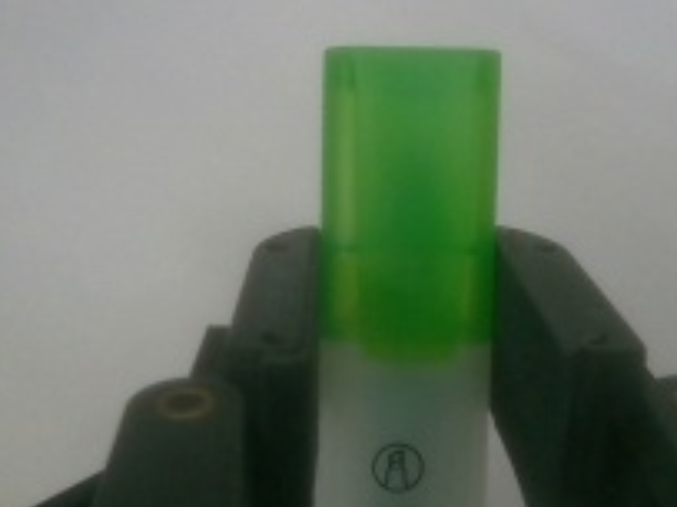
Along the camera's viewing axis, pixel (214,399) is 0.070 m out.
The distance from the camera to pixel (240,236) exceeds that to pixel (512,306) by 0.109 m.
From the viewpoint of this photo, pixel (416,160) is 0.087 m away.
The actual distance between pixel (101,230) and pixel (240,236) is close to 0.041 m.
The distance from the camera to pixel (452,498) is 0.092 m.
When pixel (592,362) and pixel (101,230) are compared by distance to the camera, the closer is pixel (592,362).
